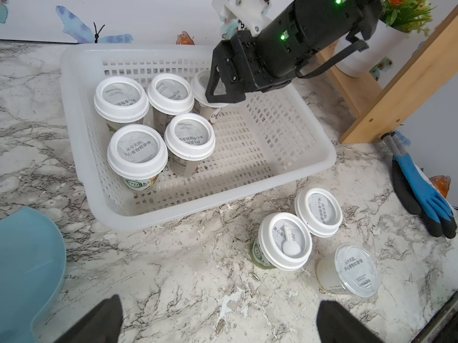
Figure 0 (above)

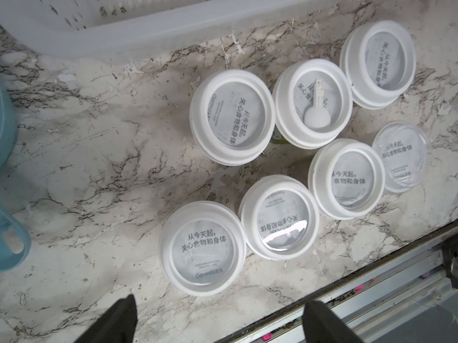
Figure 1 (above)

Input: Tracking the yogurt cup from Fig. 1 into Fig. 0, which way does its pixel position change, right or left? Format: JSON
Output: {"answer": "left"}
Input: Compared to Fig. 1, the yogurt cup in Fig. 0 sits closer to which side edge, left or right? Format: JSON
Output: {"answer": "left"}
